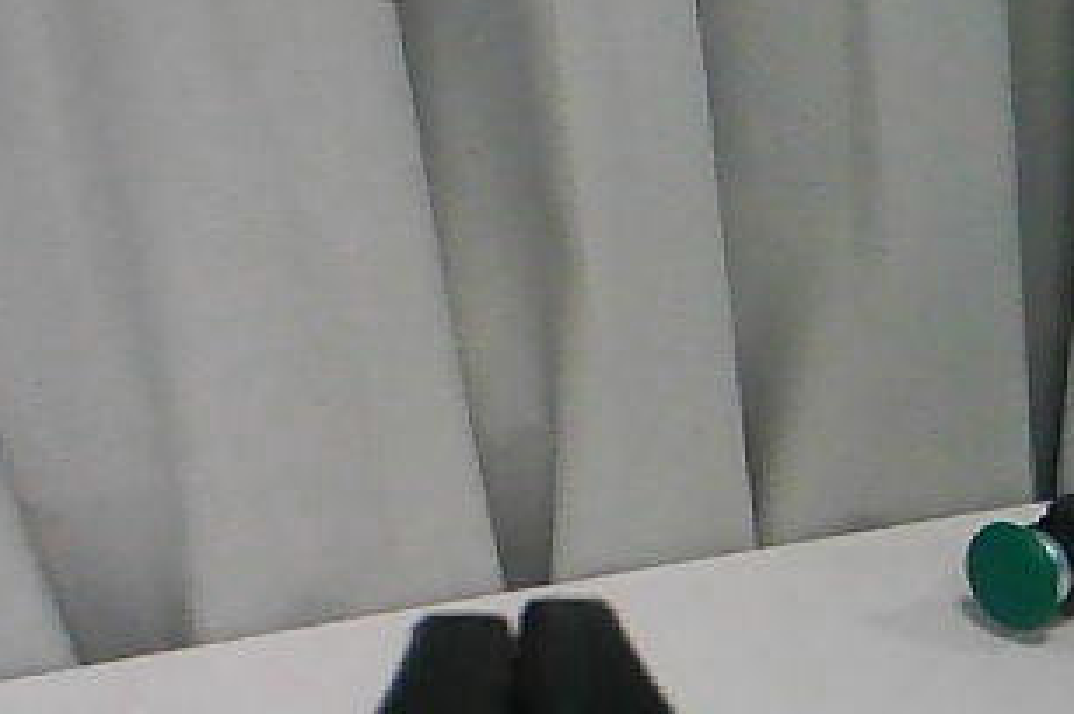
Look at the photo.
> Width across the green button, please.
About 3.5 cm
